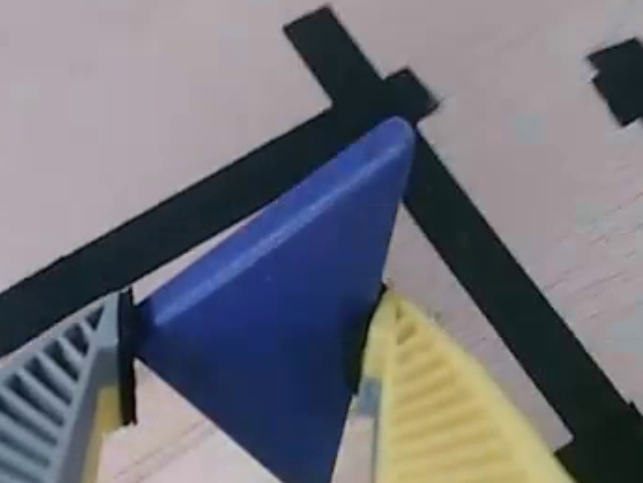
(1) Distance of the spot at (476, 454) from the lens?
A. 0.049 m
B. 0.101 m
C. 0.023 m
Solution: B. 0.101 m
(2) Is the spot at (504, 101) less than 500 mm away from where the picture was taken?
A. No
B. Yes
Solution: B. Yes
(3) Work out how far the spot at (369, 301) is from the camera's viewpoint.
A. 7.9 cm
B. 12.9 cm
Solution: B. 12.9 cm
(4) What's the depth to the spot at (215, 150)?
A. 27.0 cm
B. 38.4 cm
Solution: A. 27.0 cm
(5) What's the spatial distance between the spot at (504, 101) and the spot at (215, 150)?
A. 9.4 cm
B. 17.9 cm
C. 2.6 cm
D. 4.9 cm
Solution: A. 9.4 cm
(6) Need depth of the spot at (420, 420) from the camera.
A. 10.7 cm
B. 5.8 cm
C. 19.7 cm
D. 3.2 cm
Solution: A. 10.7 cm
